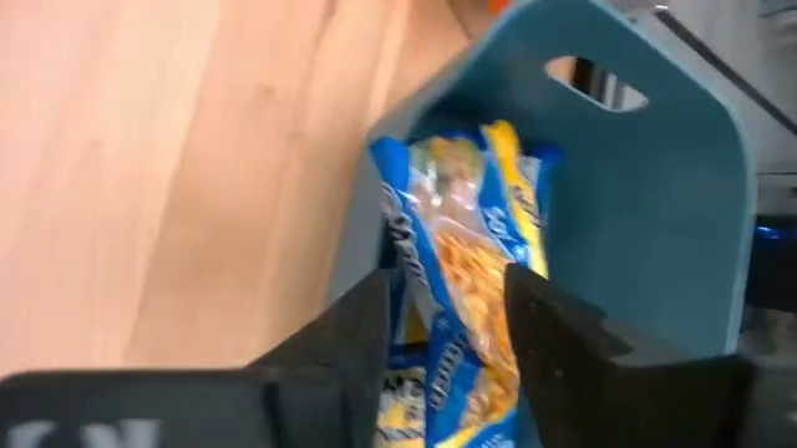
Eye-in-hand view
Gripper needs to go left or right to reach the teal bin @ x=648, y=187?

Right

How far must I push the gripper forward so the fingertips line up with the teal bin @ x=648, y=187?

128 millimeters

